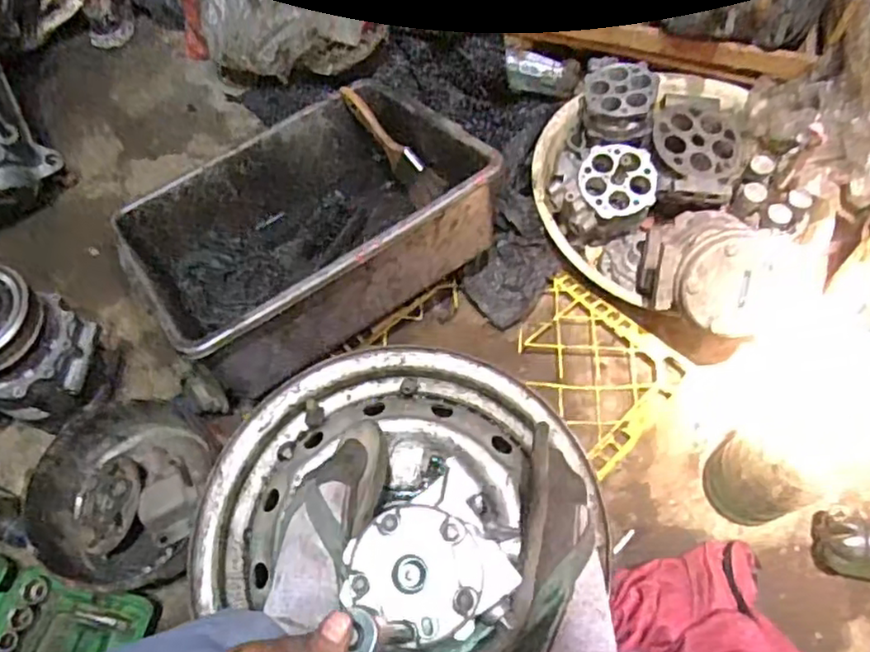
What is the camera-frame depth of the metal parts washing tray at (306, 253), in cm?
77.9
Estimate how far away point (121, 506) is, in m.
0.679
